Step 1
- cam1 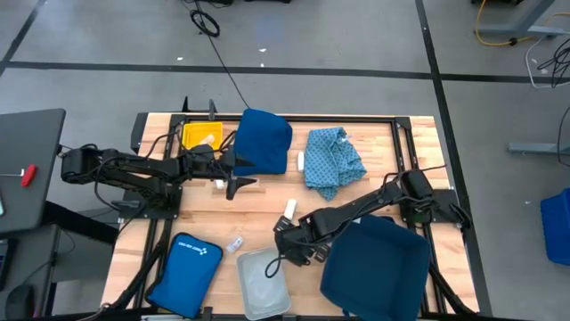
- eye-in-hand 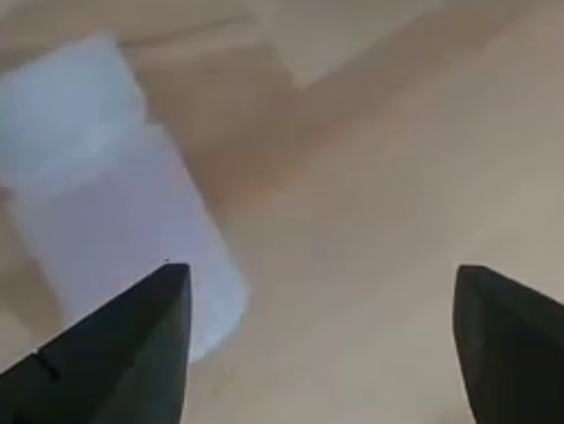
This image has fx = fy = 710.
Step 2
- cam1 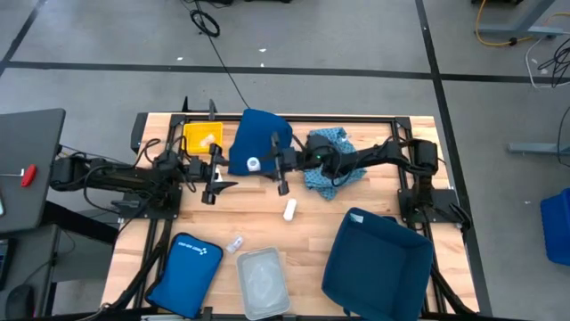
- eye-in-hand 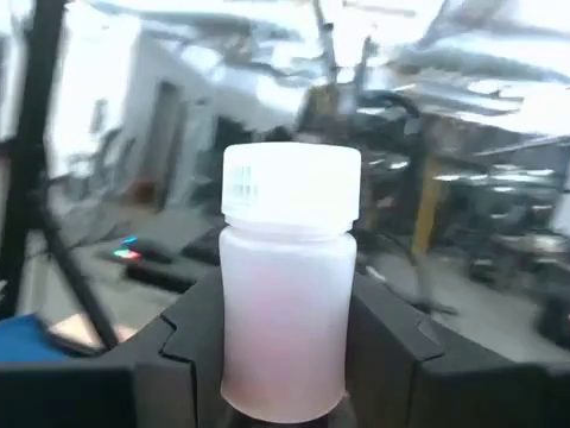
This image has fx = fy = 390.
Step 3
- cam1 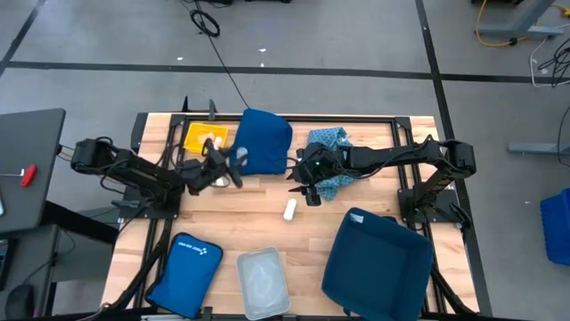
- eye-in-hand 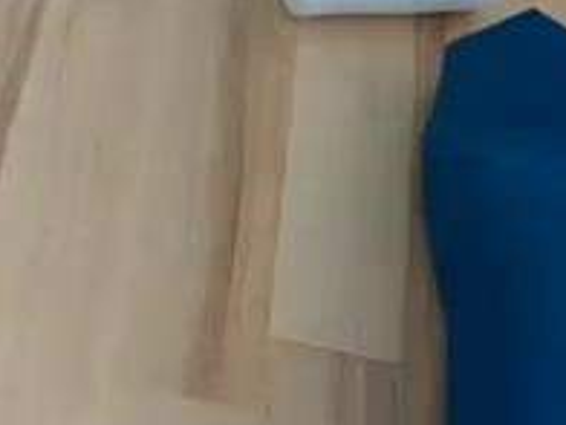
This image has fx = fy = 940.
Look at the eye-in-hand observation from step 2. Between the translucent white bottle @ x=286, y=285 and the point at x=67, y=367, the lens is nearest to the point at x=67, y=367.
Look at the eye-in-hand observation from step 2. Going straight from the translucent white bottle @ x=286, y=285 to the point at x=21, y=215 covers 19.4 inches.
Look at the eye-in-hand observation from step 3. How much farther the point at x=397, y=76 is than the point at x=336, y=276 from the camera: 2.3 inches.
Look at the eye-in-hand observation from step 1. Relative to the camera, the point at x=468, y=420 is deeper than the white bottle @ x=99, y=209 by 1.7 inches.
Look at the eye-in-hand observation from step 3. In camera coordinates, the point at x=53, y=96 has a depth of 12.5 inches.
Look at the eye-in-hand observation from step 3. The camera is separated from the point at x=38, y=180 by 11.6 inches.
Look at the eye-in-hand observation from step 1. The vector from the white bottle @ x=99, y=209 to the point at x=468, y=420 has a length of 4.4 inches.
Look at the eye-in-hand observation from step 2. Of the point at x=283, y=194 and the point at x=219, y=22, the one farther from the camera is the point at x=219, y=22.
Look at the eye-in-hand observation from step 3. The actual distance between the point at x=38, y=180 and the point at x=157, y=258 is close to 1.8 inches.
